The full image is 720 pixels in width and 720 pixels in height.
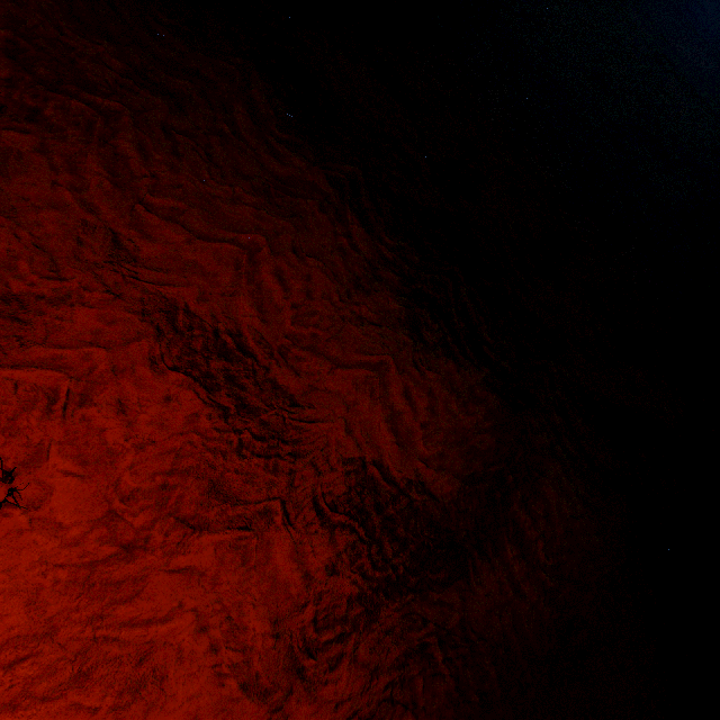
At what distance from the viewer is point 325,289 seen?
297cm

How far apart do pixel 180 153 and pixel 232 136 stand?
507 millimetres

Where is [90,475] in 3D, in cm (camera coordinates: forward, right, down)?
(197, -147, 63)

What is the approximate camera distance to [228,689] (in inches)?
74.4

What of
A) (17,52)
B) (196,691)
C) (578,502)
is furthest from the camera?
(578,502)

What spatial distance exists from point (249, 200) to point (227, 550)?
255 centimetres

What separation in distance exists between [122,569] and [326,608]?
3.85 ft

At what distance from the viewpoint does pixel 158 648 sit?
1.85 m

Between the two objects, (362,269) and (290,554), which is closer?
(290,554)

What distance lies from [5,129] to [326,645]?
12.4ft

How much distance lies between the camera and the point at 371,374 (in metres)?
2.86

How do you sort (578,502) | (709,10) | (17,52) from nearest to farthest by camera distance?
(17,52)
(578,502)
(709,10)

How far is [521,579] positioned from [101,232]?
3955 mm

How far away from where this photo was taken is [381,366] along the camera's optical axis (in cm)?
296

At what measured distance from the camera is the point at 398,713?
85.9 inches

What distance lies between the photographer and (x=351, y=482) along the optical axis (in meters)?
2.52

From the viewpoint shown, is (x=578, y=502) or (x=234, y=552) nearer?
(x=234, y=552)

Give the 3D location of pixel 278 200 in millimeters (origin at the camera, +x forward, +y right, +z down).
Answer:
(3082, -698, -1363)

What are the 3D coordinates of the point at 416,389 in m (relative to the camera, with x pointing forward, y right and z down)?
(3.01, 0.47, 0.25)

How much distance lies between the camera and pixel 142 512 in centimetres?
199

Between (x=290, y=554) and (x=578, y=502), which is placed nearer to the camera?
(x=290, y=554)

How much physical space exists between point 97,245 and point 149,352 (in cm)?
80

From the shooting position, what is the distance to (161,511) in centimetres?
204
